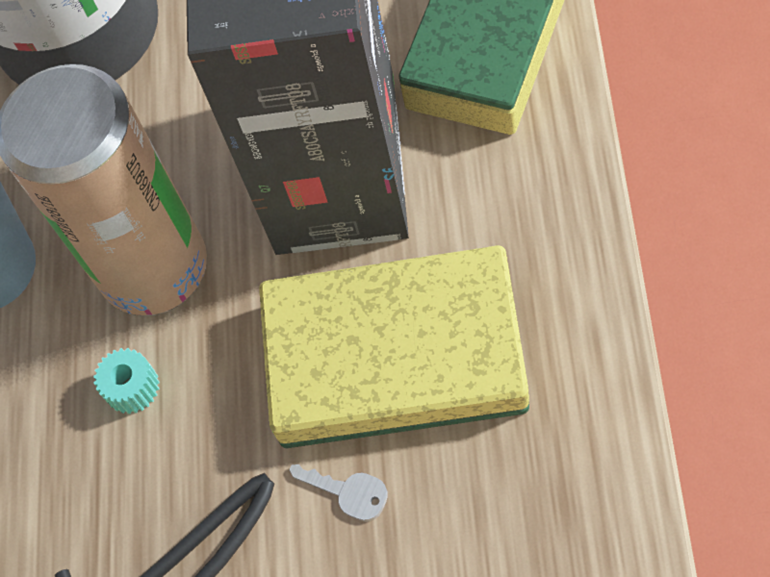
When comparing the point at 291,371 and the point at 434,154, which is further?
the point at 434,154

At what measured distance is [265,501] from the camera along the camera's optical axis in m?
0.583

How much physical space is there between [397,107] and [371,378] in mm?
152

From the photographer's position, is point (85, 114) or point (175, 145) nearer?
point (85, 114)

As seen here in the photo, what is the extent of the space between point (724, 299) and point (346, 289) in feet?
2.794

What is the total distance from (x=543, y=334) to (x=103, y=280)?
195 mm

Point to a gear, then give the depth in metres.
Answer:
(124, 370), 0.613 metres

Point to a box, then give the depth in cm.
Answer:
(305, 115), 53.2 cm

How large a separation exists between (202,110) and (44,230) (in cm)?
9.7

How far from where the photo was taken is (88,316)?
63.7 centimetres

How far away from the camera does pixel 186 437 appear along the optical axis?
606 millimetres

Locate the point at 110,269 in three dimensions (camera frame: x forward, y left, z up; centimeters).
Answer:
(58.4, 11.7, 0.8)

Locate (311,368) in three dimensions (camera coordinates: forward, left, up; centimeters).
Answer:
(58.5, 3.1, -3.4)

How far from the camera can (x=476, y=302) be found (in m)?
0.589

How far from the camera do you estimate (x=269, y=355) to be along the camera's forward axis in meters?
0.590

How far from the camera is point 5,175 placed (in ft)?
2.215

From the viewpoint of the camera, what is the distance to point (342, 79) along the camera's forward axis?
0.511 m

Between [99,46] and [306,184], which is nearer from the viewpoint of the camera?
[306,184]

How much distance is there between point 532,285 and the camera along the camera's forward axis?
616mm
